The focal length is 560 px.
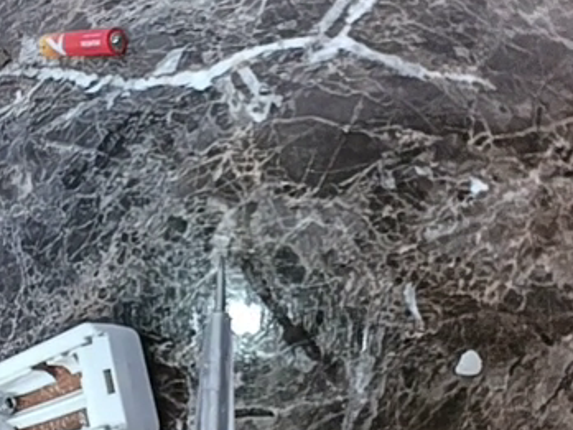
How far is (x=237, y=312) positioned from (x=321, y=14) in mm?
90

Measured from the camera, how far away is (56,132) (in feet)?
0.660

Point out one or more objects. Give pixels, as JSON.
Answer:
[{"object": "clear screwdriver", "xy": [214, 389]}]

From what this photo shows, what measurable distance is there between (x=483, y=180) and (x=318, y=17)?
70mm

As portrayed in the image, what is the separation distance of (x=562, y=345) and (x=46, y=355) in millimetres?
135

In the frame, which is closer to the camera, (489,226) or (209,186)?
(489,226)

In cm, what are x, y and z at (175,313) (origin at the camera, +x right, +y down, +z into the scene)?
(-3.2, 2.8, 15.7)

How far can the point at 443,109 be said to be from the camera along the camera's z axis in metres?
0.138

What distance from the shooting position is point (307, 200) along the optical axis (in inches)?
5.84

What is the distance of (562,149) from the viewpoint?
12.2cm

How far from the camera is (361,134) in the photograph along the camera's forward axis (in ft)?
0.479

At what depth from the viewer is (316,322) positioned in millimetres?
138

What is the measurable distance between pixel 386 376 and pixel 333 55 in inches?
3.45

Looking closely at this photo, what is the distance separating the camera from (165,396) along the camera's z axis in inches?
5.98

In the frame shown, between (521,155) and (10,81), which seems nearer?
(521,155)

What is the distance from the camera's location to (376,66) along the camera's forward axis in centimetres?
14.9

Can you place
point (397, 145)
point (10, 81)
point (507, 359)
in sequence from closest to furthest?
point (507, 359), point (397, 145), point (10, 81)

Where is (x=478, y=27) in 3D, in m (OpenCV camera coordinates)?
(0.052, -0.049, 0.139)
